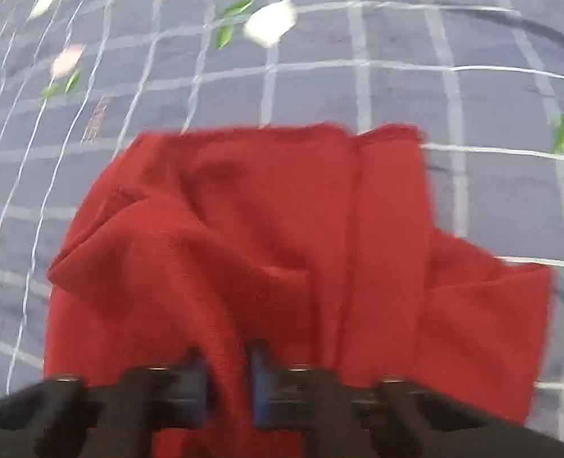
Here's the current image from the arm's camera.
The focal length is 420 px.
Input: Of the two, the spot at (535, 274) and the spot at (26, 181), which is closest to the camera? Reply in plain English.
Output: I'd say the spot at (535, 274).
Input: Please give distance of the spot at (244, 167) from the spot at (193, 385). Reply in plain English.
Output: Estimated: 142 mm.
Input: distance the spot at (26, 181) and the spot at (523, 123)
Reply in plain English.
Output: Straight line: 409 mm.
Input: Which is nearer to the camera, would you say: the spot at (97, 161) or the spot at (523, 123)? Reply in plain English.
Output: The spot at (523, 123).
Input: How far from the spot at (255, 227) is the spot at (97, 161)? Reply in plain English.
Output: About 188 mm, straight-line.
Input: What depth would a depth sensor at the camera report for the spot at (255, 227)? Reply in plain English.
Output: That's 207 mm.
